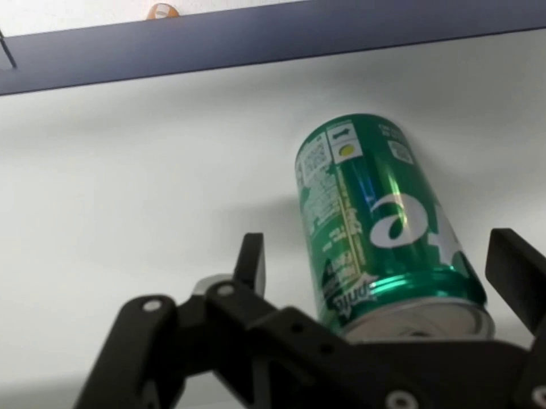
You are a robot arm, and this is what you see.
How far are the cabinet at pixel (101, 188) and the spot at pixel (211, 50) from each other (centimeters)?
8.8 cm

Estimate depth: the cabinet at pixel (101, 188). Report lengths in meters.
0.213 m

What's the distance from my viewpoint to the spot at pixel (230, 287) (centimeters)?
11.6 cm

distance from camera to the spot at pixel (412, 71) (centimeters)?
17.9 cm

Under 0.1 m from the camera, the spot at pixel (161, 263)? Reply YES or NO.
NO

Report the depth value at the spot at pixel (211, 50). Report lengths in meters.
0.188 m

